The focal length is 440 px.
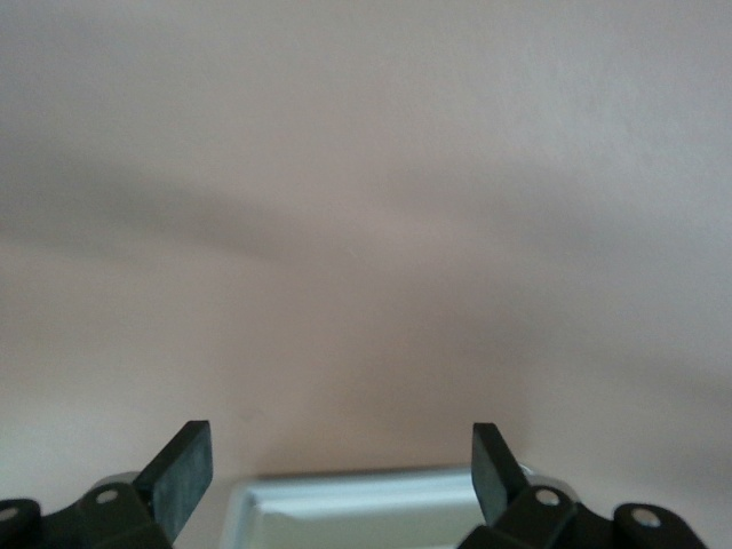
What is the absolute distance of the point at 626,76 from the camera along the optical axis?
0.967ft

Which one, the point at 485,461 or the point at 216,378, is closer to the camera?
the point at 485,461

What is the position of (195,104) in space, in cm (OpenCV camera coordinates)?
(-11.3, -11.3, 28.4)

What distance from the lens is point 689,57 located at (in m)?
0.293

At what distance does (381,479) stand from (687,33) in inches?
16.81

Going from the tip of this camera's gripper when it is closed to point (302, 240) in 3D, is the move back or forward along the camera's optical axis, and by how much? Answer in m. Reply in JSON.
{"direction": "forward", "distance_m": 0.163}

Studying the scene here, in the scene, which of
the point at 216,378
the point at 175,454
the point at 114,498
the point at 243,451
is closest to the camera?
the point at 114,498

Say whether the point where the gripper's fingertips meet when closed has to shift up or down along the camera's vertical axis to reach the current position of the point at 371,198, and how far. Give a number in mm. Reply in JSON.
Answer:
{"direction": "up", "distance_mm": 120}

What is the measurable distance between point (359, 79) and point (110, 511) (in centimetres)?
26.5

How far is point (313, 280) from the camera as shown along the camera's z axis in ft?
1.120

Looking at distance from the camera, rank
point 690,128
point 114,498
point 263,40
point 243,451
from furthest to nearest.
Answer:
point 243,451 → point 690,128 → point 263,40 → point 114,498

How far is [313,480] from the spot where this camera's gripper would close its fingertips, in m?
0.295

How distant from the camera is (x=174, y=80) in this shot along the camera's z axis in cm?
27.8

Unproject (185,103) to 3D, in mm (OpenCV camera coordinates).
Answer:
(-118, -113, 283)

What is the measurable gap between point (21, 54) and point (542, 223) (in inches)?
14.19

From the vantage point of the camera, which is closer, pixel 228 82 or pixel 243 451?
pixel 228 82

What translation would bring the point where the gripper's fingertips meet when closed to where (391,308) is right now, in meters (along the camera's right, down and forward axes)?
(0.028, -0.039, 0.192)

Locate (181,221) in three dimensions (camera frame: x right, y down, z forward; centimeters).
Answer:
(-13.4, -4.1, 31.5)

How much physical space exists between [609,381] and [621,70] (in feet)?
0.867

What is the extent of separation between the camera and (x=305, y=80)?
11.14 inches

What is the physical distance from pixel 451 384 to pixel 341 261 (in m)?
0.154

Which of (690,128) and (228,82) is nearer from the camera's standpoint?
(228,82)

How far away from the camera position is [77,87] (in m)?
0.275

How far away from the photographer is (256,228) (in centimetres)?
32.1

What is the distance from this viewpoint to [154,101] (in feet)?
0.923

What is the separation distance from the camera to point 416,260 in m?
0.340

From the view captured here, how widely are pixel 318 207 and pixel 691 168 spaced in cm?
27.6
